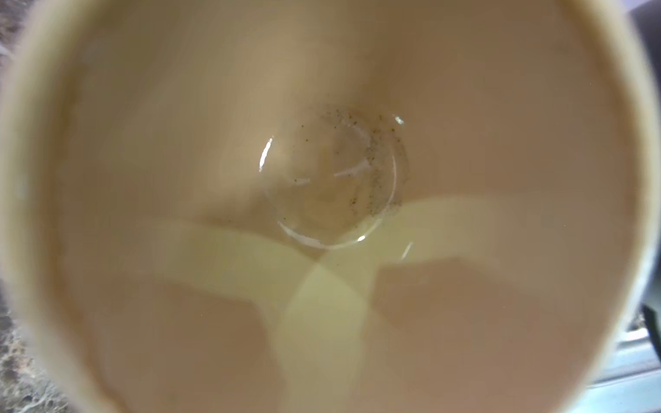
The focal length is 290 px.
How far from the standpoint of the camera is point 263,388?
6.0 centimetres

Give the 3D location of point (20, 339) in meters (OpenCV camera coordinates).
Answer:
(-0.144, 0.058, 0.136)

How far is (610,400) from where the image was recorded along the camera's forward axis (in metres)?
0.158

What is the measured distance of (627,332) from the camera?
15.1 cm

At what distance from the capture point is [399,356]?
0.070 metres

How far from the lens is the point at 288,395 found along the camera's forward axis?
61 millimetres

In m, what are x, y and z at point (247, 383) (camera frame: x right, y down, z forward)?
(-0.017, 0.034, 0.060)

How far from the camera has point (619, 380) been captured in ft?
0.513

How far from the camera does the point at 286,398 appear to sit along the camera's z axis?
0.061 metres

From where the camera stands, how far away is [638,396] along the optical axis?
15.9cm

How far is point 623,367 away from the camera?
6.09 inches
